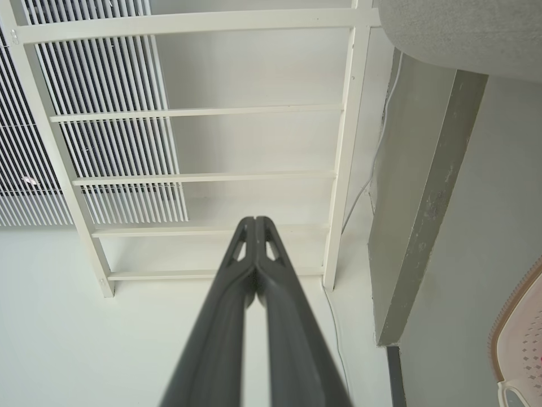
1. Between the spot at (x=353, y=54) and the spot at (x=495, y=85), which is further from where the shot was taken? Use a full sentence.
In this photo, of the spot at (x=495, y=85) and the spot at (x=353, y=54), the more distant one is the spot at (x=353, y=54).
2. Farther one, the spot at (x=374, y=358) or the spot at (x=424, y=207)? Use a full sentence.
Seen from the camera, of the spot at (x=374, y=358) and the spot at (x=424, y=207) the further one is the spot at (x=374, y=358).
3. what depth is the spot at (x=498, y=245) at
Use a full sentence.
In this image, the depth of the spot at (x=498, y=245) is roughly 58.7 cm.
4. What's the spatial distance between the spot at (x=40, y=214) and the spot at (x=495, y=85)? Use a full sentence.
As the crow flies, the spot at (x=40, y=214) to the spot at (x=495, y=85) is 149.9 cm.
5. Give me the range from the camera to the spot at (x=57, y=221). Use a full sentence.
The z-distance from the camera to the spot at (x=57, y=221) is 106.7 cm.
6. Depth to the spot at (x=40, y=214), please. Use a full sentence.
The depth of the spot at (x=40, y=214) is 104.2 cm.
